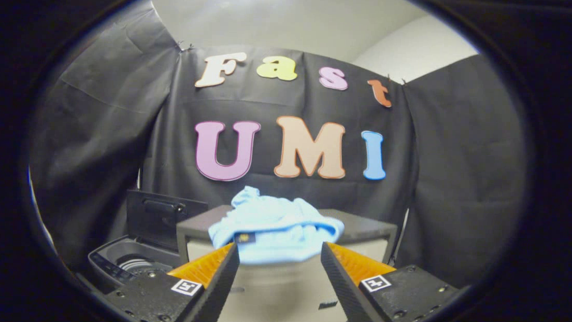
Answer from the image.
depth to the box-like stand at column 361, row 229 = 23.6 cm
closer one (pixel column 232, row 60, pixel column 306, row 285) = Pixel column 306, row 285
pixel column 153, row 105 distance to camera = 58.6 cm
